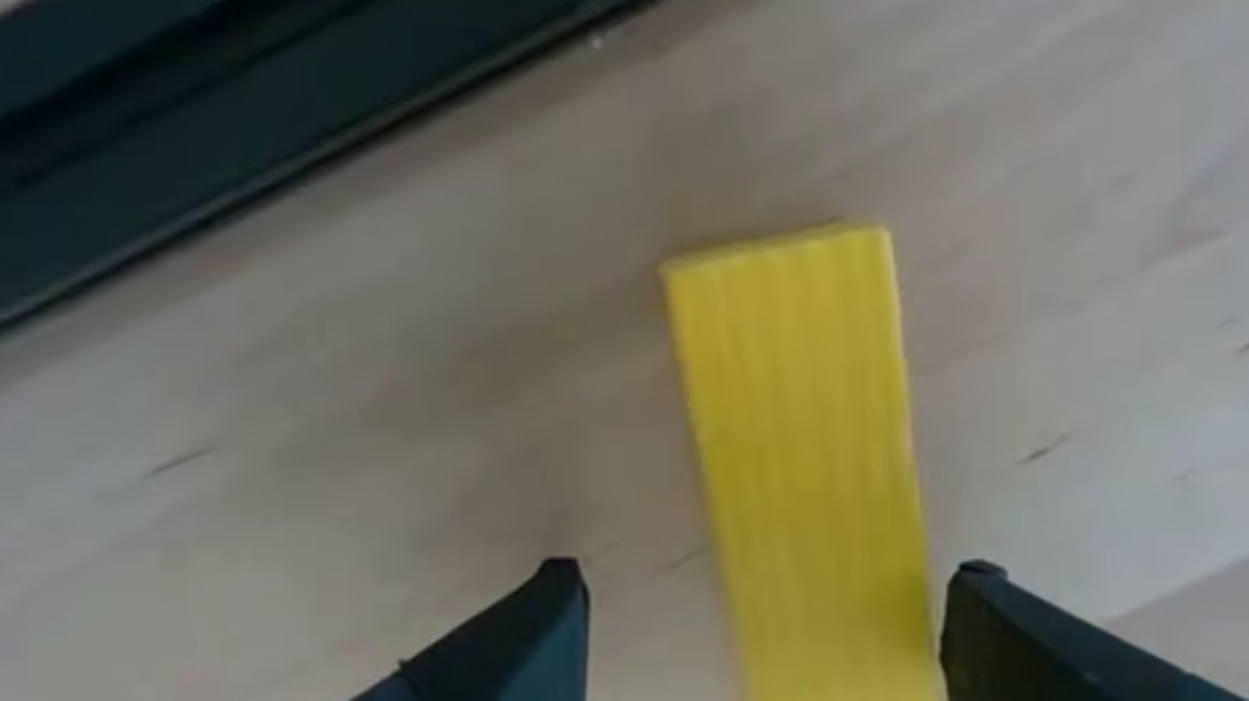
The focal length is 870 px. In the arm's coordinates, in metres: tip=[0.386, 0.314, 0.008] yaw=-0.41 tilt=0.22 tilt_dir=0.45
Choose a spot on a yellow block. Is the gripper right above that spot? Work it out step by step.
Yellow block: at (809, 509)
Going straight down, the gripper lands at: (756, 615)
Error right in the picture ≈ 0.004 m
Error up in the picture ≈ 0.015 m
Picture right, in the arm's axes = (cos(yaw), sin(yaw)) = (cos(-0.41), sin(-0.41)) = (0.917, -0.399)
Picture up, in the arm's axes = (-sin(yaw), cos(yaw)) = (0.399, 0.917)
Move = error right × picture right + error up × picture up = 0.004 × (0.917, -0.399) + 0.015 × (0.399, 0.917) = (0.010, 0.012) m
Target = tip + move = (0.386, 0.314) + (0.010, 0.012) = (0.396, 0.326) m
Distance to move = √(0.010² + 0.012²) = 0.016 m
Lined up (within 0.02 m)? 0.016 < 0.02, so yes
